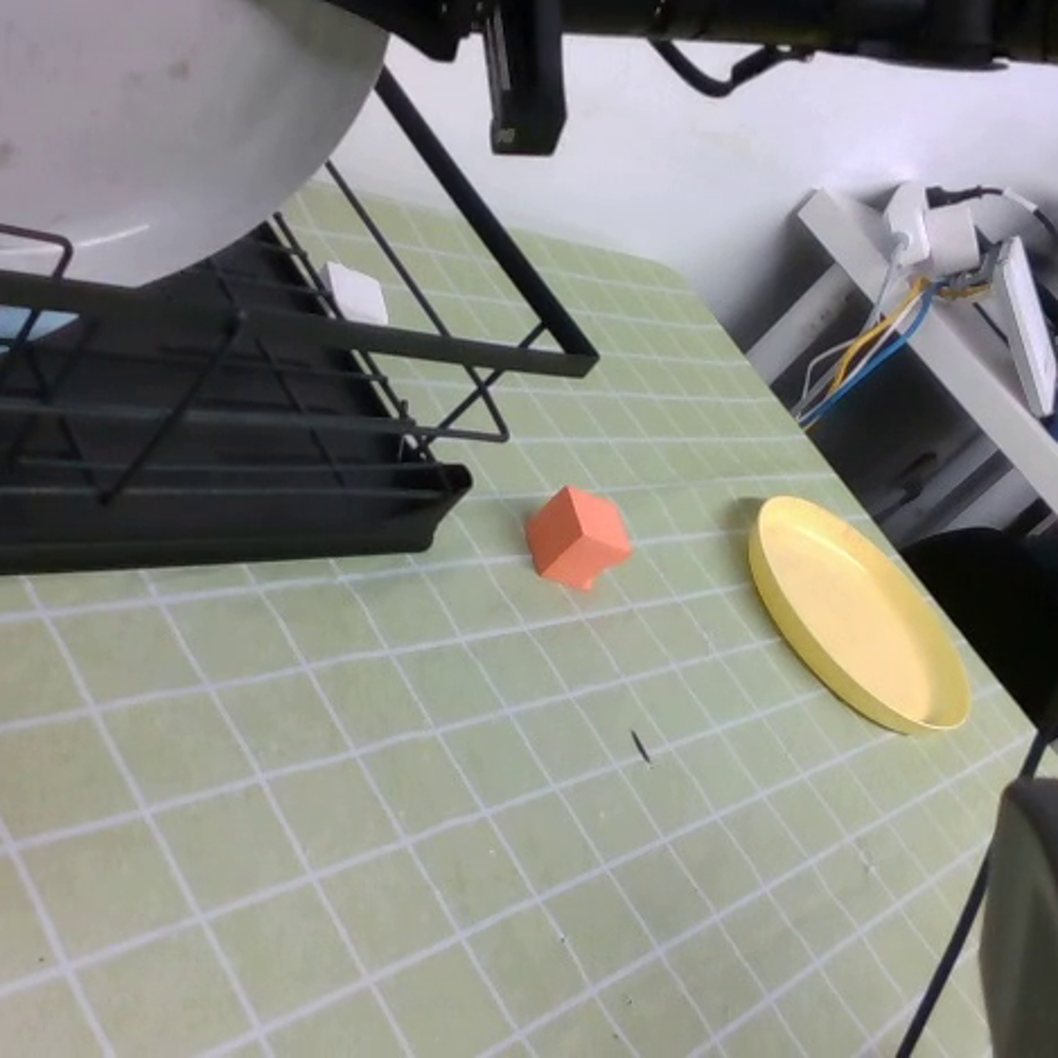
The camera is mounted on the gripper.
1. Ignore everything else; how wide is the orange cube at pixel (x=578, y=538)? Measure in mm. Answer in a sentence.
The estimated width of the orange cube at pixel (x=578, y=538) is 55 mm.
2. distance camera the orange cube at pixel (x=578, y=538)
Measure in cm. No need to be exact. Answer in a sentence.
From the lens, the orange cube at pixel (x=578, y=538) is about 70 cm away.
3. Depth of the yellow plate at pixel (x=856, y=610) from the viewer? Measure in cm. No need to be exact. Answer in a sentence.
In this image, the depth of the yellow plate at pixel (x=856, y=610) is roughly 95 cm.
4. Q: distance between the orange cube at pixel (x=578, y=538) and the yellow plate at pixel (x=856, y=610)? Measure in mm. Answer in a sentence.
In the real scene, the orange cube at pixel (x=578, y=538) and the yellow plate at pixel (x=856, y=610) are separated by 319 mm, point to point.
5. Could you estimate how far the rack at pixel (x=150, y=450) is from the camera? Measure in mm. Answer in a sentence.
In camera coordinates, the rack at pixel (x=150, y=450) has a depth of 479 mm.
